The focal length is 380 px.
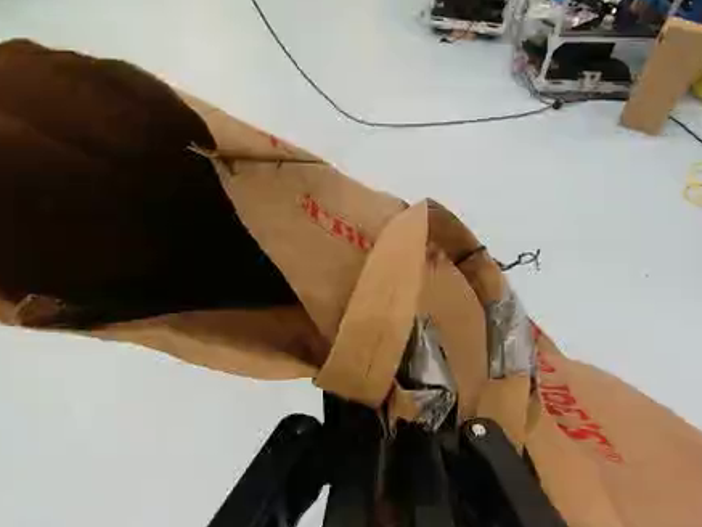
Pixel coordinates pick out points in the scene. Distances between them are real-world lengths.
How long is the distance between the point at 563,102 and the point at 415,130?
86.5 centimetres

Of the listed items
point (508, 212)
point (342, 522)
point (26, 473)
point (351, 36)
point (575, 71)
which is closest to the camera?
point (342, 522)

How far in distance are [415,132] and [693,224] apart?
1193 millimetres

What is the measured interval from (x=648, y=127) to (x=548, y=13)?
2.536 ft

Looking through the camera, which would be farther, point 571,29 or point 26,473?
point 571,29

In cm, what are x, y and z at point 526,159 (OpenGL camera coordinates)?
(76.9, 45.4, -161.5)

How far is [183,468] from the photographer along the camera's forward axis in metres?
0.908

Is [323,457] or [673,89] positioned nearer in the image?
[323,457]

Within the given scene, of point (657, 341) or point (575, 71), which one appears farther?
point (575, 71)

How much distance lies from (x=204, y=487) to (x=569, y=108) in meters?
2.204

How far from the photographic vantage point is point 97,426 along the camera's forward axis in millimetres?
983

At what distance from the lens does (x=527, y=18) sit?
1.972m

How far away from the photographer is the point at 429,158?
1650mm

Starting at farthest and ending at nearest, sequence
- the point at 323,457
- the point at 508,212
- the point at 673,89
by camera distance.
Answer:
the point at 673,89 > the point at 508,212 > the point at 323,457

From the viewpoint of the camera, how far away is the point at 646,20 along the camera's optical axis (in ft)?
6.040

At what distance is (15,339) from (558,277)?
1.636 metres

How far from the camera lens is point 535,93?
1992mm

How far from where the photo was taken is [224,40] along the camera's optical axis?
2.549 metres

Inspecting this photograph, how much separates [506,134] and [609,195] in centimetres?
54.7

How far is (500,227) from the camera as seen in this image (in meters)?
1.353

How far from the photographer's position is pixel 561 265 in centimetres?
122.3

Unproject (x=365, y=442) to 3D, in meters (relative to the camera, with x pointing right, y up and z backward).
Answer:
(0.005, -0.056, -0.119)

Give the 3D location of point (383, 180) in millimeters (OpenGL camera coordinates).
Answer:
(133, 337, -1564)
